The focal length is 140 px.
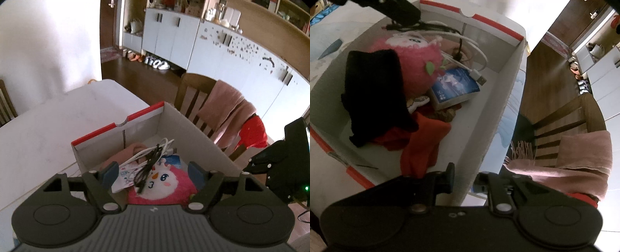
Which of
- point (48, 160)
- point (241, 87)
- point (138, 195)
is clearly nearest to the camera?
point (138, 195)

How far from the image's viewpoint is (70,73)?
1.00 m

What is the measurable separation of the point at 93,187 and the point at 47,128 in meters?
0.37

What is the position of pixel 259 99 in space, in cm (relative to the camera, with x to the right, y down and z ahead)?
(124.1, -34.3, 135.9)

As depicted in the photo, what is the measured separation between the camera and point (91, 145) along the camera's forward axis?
0.760 feet

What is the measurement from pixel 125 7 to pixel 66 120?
2854mm

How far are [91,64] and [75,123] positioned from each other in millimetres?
993

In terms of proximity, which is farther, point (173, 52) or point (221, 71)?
point (173, 52)

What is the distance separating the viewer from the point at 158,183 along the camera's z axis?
171 mm

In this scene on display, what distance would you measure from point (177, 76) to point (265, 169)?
217.3 centimetres

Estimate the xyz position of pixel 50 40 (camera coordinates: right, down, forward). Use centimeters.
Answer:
(-75.2, -63.8, 68.8)

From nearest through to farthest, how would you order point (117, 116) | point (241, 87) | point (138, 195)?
point (138, 195)
point (117, 116)
point (241, 87)

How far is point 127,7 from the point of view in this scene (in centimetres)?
203.6

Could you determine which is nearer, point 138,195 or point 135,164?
point 138,195

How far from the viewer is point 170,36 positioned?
1776 mm

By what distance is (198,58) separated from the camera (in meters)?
1.69

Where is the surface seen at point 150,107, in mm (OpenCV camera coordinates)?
(-8, -42, 280)

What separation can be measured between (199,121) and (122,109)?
0.50 meters

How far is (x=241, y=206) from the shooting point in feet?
0.17

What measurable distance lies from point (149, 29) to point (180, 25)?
623 millimetres

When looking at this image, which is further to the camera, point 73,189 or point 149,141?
point 149,141

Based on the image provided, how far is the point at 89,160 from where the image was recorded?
0.825 feet

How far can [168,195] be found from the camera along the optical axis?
157 mm
